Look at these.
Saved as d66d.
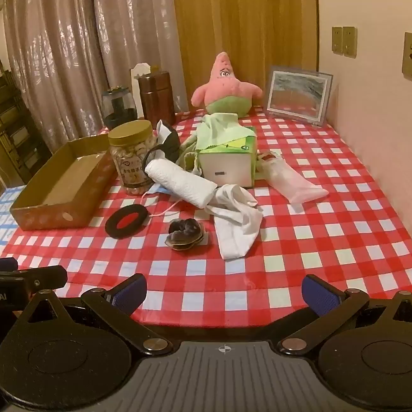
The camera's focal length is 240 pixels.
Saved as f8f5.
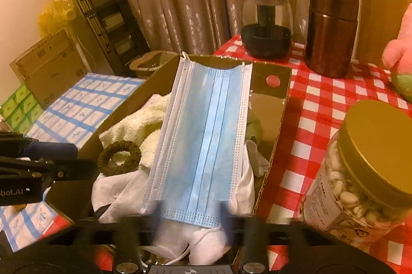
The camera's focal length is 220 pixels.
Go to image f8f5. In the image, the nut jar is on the right.
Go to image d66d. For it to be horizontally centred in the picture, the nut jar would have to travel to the right.
